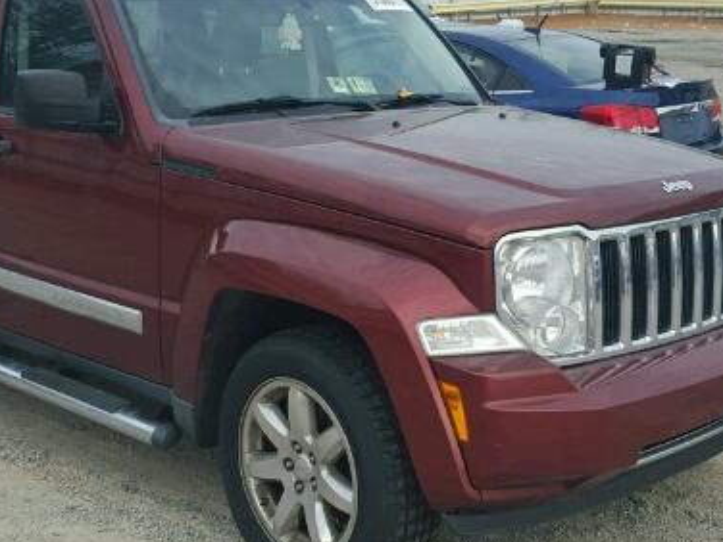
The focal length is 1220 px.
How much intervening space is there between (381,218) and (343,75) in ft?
4.66

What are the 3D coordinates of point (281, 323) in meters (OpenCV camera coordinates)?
(-0.26, 0.17, 4.04)

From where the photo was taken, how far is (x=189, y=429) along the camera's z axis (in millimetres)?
4165

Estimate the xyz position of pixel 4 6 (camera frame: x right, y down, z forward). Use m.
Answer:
(-1.44, -1.07, 4.90)

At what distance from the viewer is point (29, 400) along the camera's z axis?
580 cm

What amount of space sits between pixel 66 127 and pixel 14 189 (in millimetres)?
566

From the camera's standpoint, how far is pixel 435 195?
11.6ft

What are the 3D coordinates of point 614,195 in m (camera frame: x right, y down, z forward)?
(0.75, -0.23, 3.63)

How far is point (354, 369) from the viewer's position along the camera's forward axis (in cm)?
360

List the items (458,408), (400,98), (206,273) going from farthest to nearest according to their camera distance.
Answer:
1. (400,98)
2. (206,273)
3. (458,408)

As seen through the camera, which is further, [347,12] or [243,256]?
[347,12]

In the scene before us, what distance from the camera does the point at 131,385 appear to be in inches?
175

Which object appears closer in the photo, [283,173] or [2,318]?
[283,173]

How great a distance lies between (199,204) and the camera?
4023 millimetres

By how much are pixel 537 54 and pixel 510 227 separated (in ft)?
18.6

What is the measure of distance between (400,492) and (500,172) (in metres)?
1.02

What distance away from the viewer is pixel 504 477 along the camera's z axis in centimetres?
335

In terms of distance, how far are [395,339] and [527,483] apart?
540 millimetres

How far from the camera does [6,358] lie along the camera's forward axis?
5.11 m

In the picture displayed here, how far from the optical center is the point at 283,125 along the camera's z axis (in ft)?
14.1

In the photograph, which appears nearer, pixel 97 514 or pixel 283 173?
pixel 283 173

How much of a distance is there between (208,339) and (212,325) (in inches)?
1.9

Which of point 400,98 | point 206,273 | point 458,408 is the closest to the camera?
point 458,408
